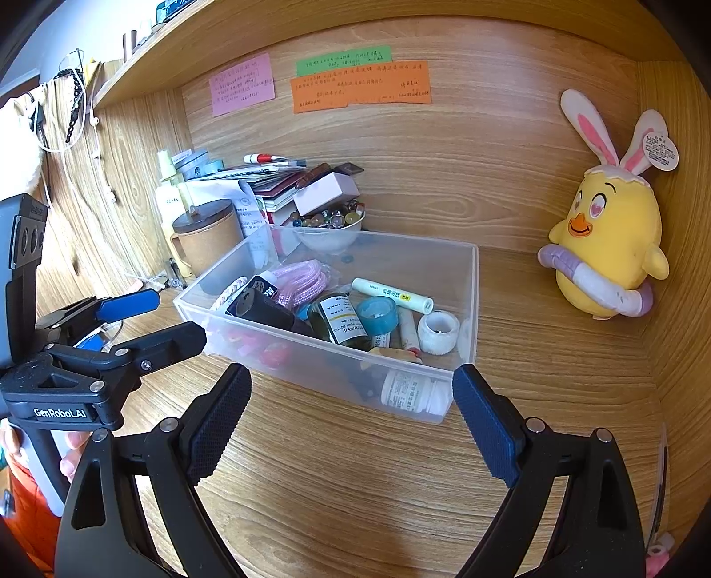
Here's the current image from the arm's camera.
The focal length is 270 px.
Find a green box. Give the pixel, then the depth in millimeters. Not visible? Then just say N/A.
N/A

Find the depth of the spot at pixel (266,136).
398 millimeters

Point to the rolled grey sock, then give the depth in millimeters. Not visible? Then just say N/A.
N/A

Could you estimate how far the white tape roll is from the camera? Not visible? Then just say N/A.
247 millimeters

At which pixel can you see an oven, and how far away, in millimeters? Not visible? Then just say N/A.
N/A

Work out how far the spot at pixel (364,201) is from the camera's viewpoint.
413 millimeters

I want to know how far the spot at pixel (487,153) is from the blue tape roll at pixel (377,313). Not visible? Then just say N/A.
267 millimeters

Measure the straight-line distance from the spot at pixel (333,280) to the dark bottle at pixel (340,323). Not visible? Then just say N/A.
102 millimeters

